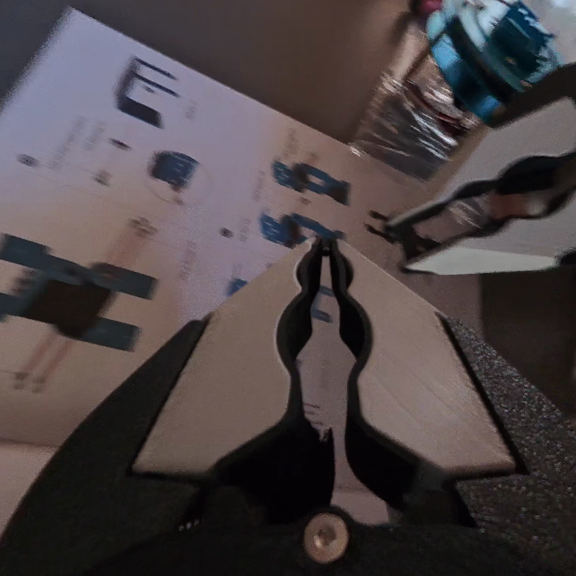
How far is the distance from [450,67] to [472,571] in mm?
301

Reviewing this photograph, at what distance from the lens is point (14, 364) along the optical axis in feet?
0.53

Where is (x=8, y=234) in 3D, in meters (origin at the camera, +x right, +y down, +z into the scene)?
(-0.111, -0.021, 0.177)

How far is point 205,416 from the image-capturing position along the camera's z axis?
7.4 cm

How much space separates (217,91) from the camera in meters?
0.25

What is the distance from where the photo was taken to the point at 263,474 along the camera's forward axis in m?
0.07

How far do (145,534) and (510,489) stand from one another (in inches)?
2.11

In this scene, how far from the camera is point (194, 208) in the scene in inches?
8.36

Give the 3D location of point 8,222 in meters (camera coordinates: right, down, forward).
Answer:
(-0.112, -0.026, 0.178)

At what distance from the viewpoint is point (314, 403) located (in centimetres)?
19.6

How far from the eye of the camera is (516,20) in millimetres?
277

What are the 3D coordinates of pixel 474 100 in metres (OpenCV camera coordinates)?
(0.132, -0.130, 0.262)

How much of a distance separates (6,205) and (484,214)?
0.30m

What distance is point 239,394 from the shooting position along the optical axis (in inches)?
3.07

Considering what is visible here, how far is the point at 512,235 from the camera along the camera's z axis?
15.8 centimetres
